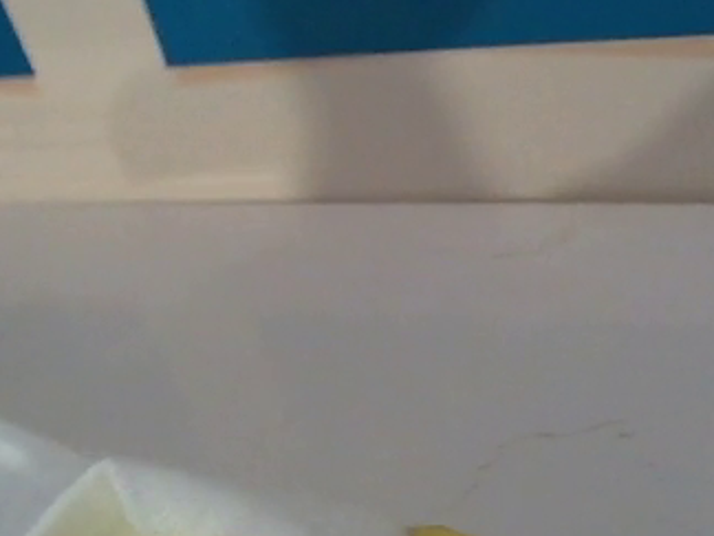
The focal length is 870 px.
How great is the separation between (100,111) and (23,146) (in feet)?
0.325

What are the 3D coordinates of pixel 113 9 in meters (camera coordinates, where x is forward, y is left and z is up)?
(0.663, 0.184, 0.196)

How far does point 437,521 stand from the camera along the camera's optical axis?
460 millimetres

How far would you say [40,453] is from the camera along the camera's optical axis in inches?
21.59

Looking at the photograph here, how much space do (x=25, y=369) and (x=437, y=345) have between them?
0.967 ft

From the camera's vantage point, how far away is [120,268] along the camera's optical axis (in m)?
0.703

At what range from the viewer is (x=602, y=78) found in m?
0.584

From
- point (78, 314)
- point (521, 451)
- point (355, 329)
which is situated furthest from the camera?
point (78, 314)

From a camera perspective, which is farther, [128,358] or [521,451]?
[128,358]

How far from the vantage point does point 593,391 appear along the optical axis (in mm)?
495

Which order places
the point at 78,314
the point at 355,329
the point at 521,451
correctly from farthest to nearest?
the point at 78,314, the point at 355,329, the point at 521,451

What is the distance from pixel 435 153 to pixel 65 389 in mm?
315

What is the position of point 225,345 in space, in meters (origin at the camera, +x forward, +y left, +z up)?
(0.596, 0.089, -0.052)

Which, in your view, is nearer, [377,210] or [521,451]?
[521,451]

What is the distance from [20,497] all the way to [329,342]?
0.208m

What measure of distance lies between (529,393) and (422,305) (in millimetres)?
113

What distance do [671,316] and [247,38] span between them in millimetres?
360

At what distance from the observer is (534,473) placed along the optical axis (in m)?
0.459

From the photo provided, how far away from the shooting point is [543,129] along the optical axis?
24.43 inches

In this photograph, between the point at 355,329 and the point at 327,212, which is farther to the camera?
the point at 327,212

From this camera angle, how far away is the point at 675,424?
464 millimetres

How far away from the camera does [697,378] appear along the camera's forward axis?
0.486 m

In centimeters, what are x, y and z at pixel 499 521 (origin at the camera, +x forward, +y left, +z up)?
(44.0, -7.3, -12.9)
